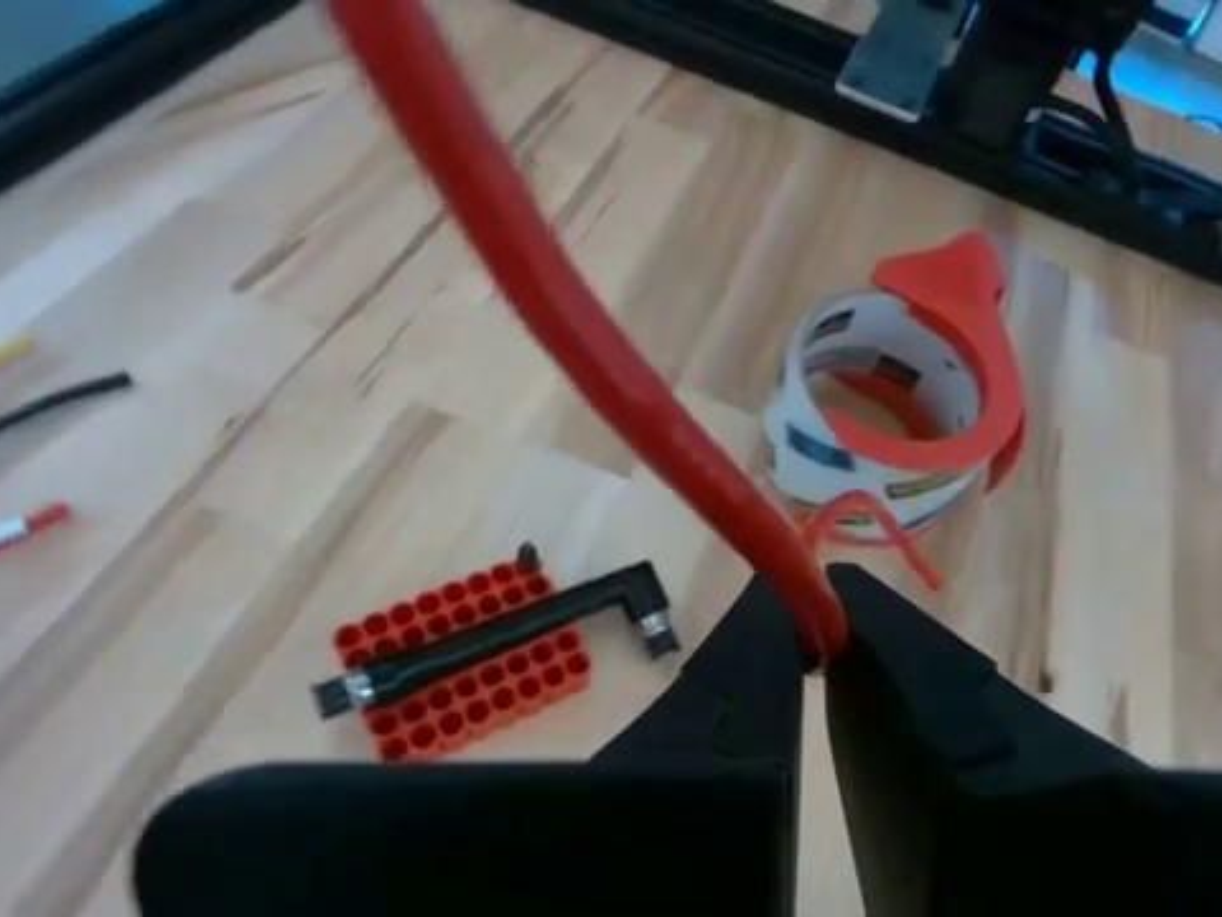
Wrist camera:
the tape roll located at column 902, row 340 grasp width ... 92 mm
